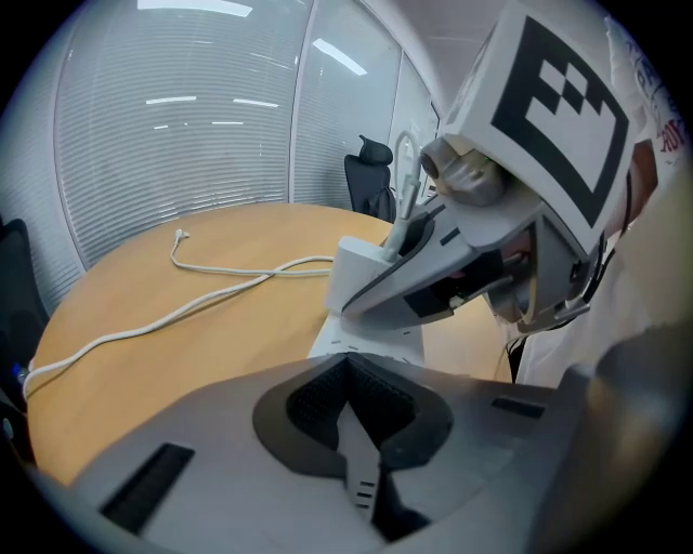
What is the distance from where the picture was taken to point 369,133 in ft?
3.516

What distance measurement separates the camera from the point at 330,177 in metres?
1.026

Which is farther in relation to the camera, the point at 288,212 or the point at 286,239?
the point at 288,212

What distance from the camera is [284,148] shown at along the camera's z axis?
0.693 meters

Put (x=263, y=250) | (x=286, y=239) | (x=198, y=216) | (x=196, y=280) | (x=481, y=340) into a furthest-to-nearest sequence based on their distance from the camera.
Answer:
(x=198, y=216) > (x=286, y=239) > (x=263, y=250) > (x=196, y=280) > (x=481, y=340)

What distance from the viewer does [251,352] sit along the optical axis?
4.59 inches

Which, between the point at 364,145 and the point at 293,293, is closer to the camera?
the point at 293,293

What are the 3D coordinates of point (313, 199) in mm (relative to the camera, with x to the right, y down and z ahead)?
(-206, -490, 1008)

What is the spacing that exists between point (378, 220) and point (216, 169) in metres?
0.722

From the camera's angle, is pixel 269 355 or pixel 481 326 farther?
pixel 481 326

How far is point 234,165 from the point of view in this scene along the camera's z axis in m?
0.565

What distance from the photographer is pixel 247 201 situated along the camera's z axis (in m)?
0.697

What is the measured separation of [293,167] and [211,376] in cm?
98.1

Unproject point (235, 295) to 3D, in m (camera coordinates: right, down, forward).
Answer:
(-0.127, 0.026, 0.168)

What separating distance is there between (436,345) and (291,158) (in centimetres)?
99.5

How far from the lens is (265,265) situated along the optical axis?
0.756 ft

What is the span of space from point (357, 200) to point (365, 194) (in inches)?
3.60

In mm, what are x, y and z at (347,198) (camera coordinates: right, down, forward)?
(18, -615, 1256)

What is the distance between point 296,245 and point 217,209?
0.496 metres

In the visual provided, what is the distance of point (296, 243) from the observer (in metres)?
0.311

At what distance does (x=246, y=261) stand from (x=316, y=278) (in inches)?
4.78

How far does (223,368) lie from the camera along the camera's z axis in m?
0.099

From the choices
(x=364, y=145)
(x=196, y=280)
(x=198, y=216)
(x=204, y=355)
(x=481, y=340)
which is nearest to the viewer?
(x=204, y=355)
